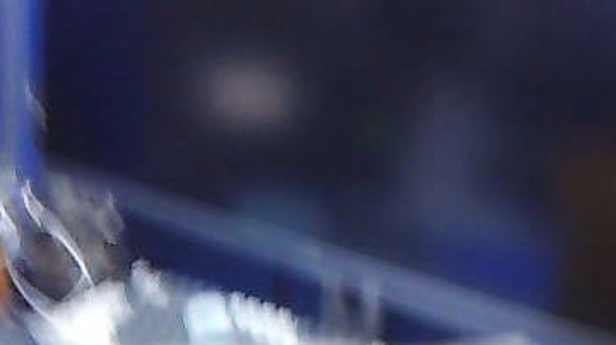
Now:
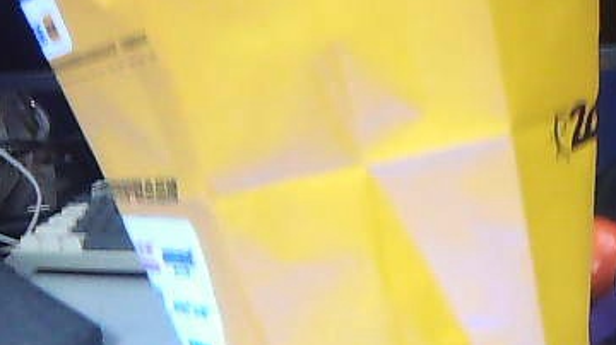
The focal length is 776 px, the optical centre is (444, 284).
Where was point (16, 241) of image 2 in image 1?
[49, 311]
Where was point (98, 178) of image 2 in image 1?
[141, 261]
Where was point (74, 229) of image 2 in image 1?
[106, 321]
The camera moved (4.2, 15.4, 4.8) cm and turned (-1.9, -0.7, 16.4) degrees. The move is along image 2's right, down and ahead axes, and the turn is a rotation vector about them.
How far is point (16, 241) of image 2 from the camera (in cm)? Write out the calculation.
Same point in image 1: (49, 311)
Lens distortion: small
Without the rotation = (49, 311) rotated by (1.9, 0.7, -16.4) degrees = (82, 394)
Disparity in y = 394 − 241 = 153 px
Pixels from centre = 394 − 284 = 110 px
Depth = (focal length × move down − pixels from centre × move ahead) / disparity = (776 × 15.4 − 110 × 4.8) / 153 = (11950.4 − 528) / 153 = 11422.4 / 153 = 74.7 cm
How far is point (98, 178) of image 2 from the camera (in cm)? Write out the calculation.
Same point in image 1: (141, 261)
Lens distortion: small
Without the rotation = (141, 261) rotated by (1.9, 0.7, -16.4) degrees = (154, 321)
Disparity in y = 321 − 178 = 143 px
Pixels from centre = 321 − 284 = 37 px
Depth = (focal length × move down − pixels from centre × move ahead) / disparity = (776 × 15.4 − 37 × 4.8) / 143 = (11950.4 − 177.6) / 143 = 11772.8 / 143 = 82.3 cm
